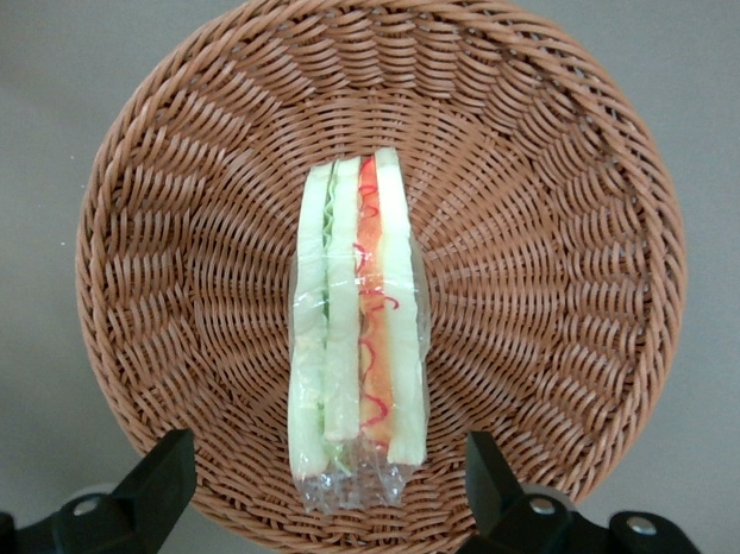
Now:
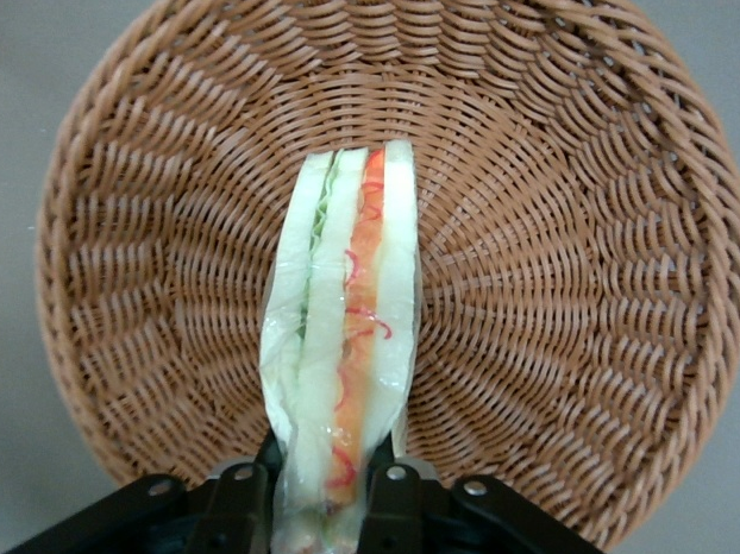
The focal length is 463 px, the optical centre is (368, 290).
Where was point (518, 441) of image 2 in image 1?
[502, 414]
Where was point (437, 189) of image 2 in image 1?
[419, 195]
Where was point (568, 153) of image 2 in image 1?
[531, 159]
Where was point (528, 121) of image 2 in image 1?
[496, 133]
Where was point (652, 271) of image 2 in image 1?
[606, 257]
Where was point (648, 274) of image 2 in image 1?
[604, 259]
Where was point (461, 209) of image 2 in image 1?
[441, 211]
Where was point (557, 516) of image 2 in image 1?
[536, 475]
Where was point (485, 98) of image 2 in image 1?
[458, 114]
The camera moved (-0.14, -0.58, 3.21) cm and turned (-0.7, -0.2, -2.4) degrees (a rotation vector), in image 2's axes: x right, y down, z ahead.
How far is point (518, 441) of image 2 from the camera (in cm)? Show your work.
Same point in image 1: (502, 414)
Lens distortion: small
Without the rotation = (502, 414) rotated by (0.7, 0.2, 2.4) degrees = (498, 414)
Shift in y = 414 - 441 = -27 px
Pixels from centre = 414 - 290 = 124 px
Depth = (focal length × move down - pixels from centre × move ahead) / shift = (463 × (-0.58) - 124 × 3.21) / (-27) = (-268.54 - 398.04) / (-27) = -666.58 / (-27) = 24.7 cm
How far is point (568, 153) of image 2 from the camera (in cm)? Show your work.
Same point in image 1: (531, 159)
Lens distortion: small
Without the rotation = (531, 159) rotated by (0.7, 0.2, 2.4) degrees = (539, 160)
Shift in x = 539 - 568 = -29 px
Pixels from centre = 539 - 368 = 171 px
Depth = (focal length × move right - pixels from centre × move ahead) / shift = (463 × (-0.14) - 171 × 3.21) / (-29) = (-64.82 - 548.91) / (-29) = -613.73 / (-29) = 21.2 cm
